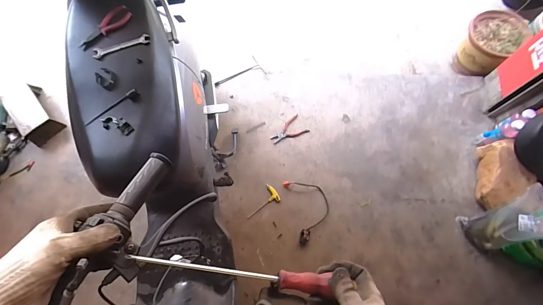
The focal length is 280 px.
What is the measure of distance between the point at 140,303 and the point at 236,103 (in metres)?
1.02

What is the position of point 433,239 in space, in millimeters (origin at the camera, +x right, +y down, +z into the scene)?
(781, 422, 1364)

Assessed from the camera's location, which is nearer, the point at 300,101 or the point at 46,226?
the point at 46,226

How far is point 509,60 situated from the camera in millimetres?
1416

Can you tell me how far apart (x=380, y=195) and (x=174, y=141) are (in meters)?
1.06

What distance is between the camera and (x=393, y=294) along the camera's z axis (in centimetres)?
124.2

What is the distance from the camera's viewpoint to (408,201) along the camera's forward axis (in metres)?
1.40

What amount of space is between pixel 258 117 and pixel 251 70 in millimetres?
321

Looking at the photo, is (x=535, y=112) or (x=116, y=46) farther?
(x=535, y=112)

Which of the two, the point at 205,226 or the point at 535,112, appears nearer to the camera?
the point at 205,226

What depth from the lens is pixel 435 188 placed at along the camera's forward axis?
1.40m

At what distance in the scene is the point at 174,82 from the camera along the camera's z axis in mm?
767

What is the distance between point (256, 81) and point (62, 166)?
111.9 cm

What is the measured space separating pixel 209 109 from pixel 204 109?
167 mm

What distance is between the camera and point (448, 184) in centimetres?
141.4

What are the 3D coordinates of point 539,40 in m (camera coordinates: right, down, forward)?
(1.152, -0.482, 1.223)

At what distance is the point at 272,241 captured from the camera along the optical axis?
131.6 centimetres

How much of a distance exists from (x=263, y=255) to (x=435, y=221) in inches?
33.46

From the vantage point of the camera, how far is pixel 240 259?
1308mm

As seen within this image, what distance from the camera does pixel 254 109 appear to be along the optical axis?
1547 millimetres

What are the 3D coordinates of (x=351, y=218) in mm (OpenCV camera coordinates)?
(386, 321, 1357)

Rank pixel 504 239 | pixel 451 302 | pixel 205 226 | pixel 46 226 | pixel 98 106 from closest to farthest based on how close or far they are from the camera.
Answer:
pixel 46 226 → pixel 98 106 → pixel 205 226 → pixel 504 239 → pixel 451 302

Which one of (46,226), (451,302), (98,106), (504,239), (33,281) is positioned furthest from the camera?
(451,302)
